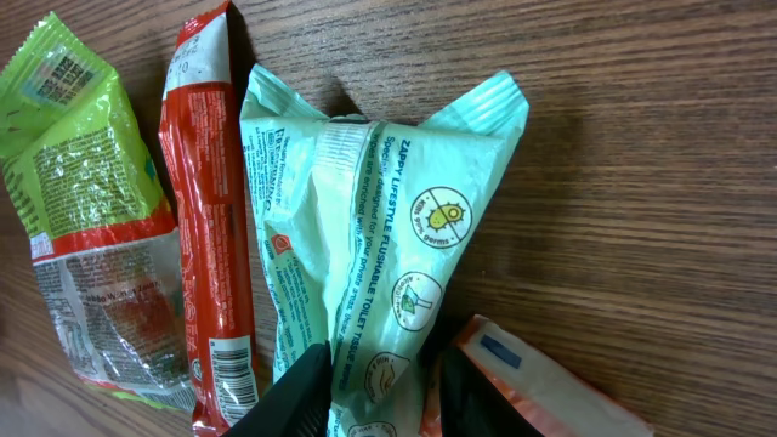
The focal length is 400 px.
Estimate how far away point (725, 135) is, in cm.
8.4
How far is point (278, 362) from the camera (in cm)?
10.5
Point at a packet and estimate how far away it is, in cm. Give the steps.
Position in the image: (81, 181)
Endpoints: (34, 29), (155, 405)
Size in the image = √((155 − 34)² + (405 − 29)²) = 395 px
True size ≈ 16.1 cm
Distance = focal length × true size ÷ size in the image = 400 × 16.1 ÷ 395 = 16.3 cm
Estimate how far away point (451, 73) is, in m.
0.107
